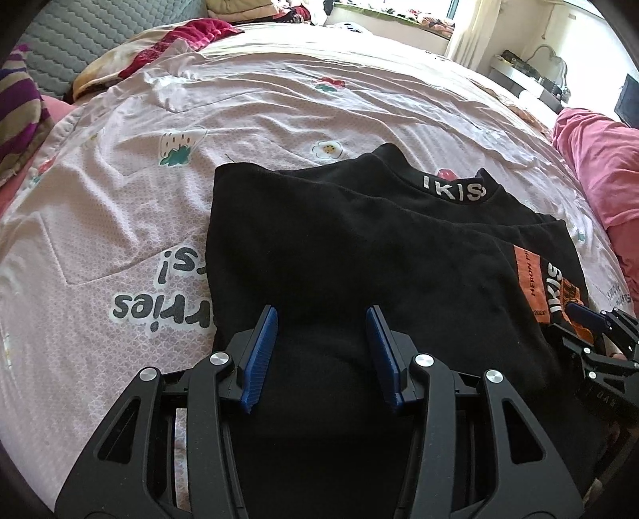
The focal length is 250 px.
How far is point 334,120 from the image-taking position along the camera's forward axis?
254 mm

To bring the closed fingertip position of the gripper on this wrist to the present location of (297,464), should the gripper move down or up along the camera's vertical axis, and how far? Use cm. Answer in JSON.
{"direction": "down", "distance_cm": 5.6}

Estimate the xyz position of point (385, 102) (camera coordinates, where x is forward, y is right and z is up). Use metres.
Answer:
(0.320, 0.103, 0.237)

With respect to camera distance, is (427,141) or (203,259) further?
(427,141)

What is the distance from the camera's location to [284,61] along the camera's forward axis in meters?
0.375

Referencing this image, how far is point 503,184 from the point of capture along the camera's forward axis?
260mm

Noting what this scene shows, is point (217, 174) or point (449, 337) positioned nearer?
point (449, 337)

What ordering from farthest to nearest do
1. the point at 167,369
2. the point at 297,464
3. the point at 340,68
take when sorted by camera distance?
1. the point at 340,68
2. the point at 167,369
3. the point at 297,464

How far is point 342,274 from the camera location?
0.123m

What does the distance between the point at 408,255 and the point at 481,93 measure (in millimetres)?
946

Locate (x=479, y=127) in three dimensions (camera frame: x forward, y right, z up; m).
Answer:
(0.354, 0.308, 0.244)

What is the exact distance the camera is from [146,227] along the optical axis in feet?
0.495

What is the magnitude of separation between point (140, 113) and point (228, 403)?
0.379m

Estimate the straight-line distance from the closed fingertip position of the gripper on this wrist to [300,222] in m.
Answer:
0.054

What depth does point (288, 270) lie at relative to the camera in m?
0.121

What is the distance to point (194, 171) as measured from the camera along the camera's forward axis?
183 millimetres

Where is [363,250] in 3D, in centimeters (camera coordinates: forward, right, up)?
(13.1, 2.4, 0.2)

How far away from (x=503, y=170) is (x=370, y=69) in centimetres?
32.1

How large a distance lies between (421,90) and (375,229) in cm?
44.6

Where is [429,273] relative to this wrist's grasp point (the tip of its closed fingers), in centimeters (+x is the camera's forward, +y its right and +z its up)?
(0.6, 6.6, 2.4)

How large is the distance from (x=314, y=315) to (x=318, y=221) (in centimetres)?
5.2

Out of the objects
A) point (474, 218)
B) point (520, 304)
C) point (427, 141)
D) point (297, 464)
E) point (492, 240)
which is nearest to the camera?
point (297, 464)

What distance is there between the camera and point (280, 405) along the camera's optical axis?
0.083 m

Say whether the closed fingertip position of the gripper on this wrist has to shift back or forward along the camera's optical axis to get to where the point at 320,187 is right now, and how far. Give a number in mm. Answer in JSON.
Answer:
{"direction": "forward", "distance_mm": 21}

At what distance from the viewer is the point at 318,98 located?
29.4 cm

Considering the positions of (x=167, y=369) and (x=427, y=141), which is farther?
(x=427, y=141)

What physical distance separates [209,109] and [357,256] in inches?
10.60
